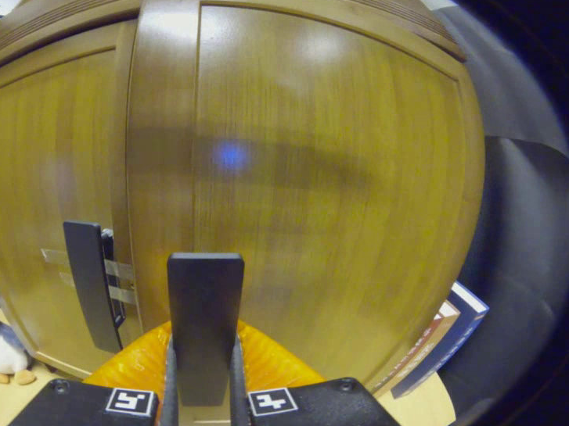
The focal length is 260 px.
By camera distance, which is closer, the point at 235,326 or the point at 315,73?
the point at 235,326

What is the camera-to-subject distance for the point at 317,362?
8.13 inches

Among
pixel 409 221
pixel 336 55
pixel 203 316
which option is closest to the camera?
pixel 203 316

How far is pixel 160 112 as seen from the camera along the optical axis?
0.125 metres

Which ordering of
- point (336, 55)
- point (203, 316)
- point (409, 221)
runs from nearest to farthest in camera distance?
point (203, 316)
point (336, 55)
point (409, 221)

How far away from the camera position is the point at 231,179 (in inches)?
5.75

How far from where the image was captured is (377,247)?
0.180 m

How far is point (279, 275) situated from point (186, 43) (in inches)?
7.39

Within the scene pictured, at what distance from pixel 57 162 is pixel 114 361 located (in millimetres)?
167

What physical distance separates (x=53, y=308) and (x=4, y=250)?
0.095 m

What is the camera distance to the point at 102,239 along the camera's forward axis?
11.8 cm

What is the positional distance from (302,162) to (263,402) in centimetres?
14.0

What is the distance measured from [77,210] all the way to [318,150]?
180 mm

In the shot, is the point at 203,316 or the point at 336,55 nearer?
the point at 203,316

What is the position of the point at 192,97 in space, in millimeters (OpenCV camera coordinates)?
(-49, -80, 128)

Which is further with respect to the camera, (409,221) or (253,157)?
(409,221)

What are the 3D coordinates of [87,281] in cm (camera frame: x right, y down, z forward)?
(-12.7, 5.3, 12.0)

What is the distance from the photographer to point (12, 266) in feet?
0.449

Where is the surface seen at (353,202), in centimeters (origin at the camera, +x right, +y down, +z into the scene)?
(4.8, -0.8, 16.7)

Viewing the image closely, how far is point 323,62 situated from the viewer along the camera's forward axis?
0.137 m

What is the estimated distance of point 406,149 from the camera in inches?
6.45

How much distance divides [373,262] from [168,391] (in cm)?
16.5

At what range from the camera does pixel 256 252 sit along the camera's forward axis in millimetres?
162
